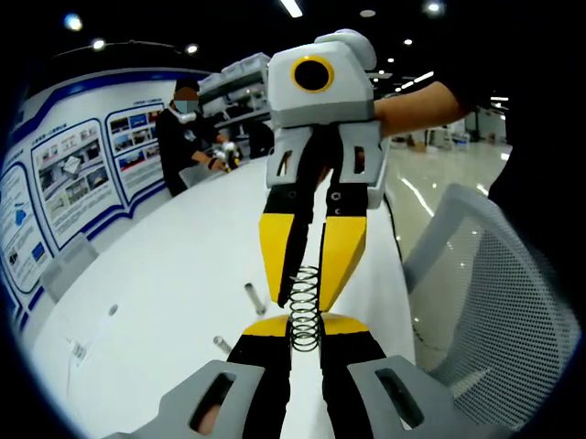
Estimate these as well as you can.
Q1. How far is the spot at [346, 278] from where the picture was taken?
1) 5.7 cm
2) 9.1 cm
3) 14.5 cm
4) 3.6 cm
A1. 2)

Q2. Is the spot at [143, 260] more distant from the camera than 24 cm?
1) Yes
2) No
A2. 1)

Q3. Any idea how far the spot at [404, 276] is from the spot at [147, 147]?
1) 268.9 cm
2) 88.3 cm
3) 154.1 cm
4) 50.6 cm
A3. 1)

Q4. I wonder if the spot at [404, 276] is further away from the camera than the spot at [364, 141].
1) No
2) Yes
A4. 2)

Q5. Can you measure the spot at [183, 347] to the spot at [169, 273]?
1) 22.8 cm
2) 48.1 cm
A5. 1)

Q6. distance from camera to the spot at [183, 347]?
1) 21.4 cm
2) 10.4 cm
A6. 1)

